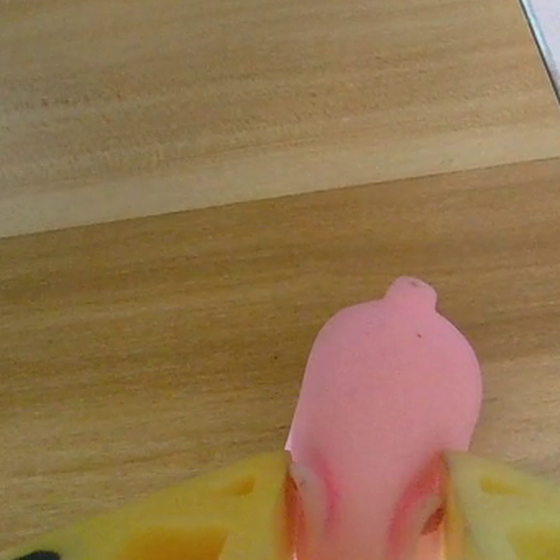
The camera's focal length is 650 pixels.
Taken left-right from the claw, the pink rounded toy seen at column 386, row 419 is located 0.1 inches to the right.
From where the picture was taken, the pink rounded toy seen at column 386, row 419 is about 3.5 inches away.
To face the pink rounded toy seen at column 386, row 419 head-on, the arm should shift in its camera frame up.
